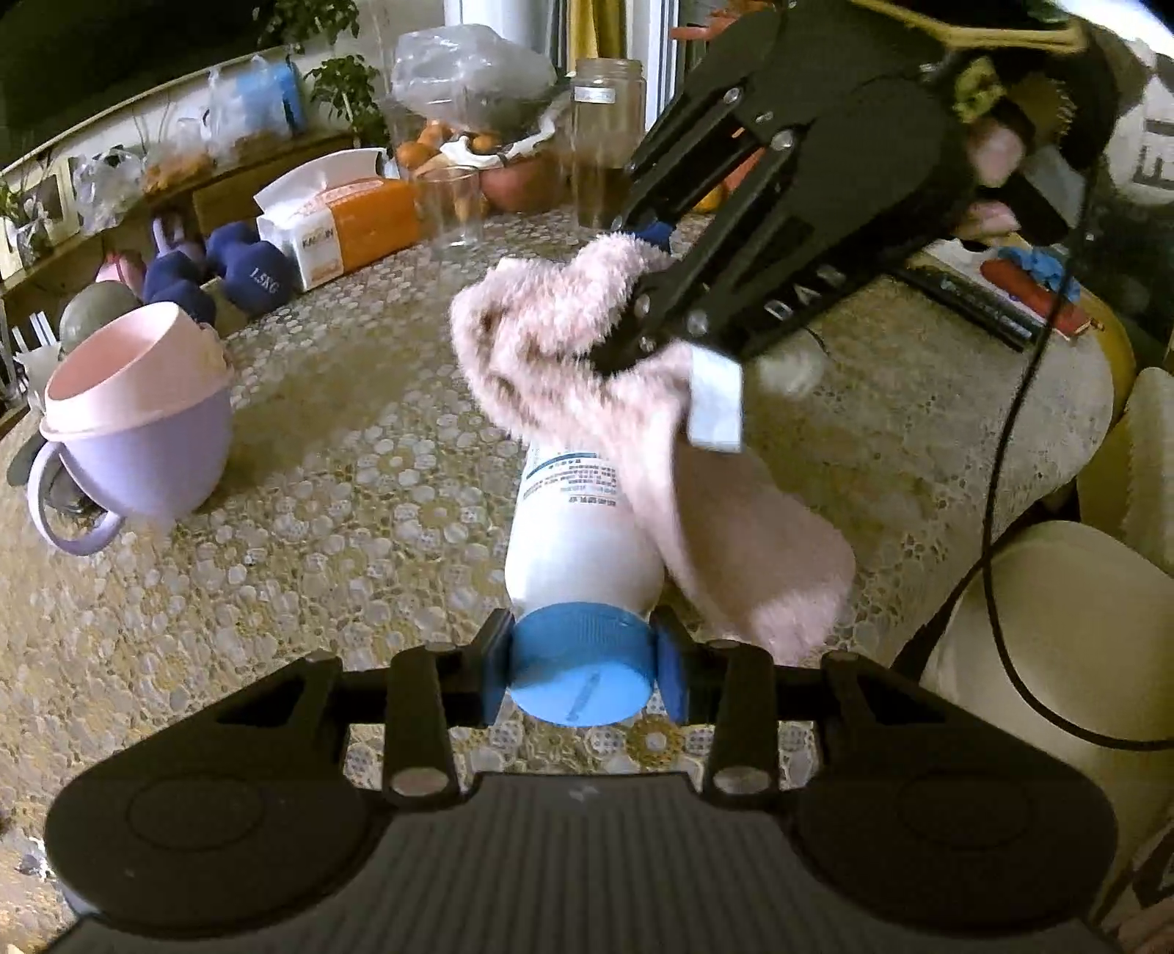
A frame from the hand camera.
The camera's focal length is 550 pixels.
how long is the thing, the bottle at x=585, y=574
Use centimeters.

8.0 centimeters

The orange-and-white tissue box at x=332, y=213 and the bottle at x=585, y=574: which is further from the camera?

The orange-and-white tissue box

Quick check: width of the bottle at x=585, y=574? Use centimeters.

4.4 centimeters

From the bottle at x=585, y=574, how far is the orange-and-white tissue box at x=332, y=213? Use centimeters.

41.8 centimeters

